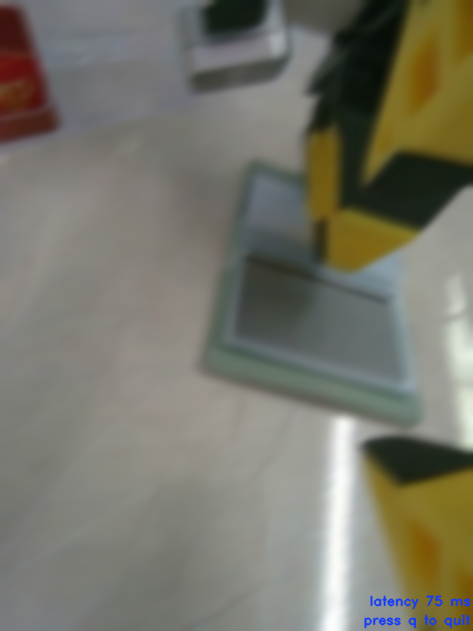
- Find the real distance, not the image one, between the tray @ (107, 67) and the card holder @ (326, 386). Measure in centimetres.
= 26.7
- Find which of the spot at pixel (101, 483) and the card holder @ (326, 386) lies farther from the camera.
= card holder @ (326, 386)
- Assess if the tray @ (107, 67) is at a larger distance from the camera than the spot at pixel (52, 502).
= Yes
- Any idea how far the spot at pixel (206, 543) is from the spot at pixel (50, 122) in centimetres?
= 22.0
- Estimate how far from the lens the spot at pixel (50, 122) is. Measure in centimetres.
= 20.9
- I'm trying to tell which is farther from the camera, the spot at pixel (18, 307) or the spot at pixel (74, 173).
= spot at pixel (74, 173)
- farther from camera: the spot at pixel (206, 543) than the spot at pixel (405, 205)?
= No
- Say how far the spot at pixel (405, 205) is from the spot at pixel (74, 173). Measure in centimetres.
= 16.5
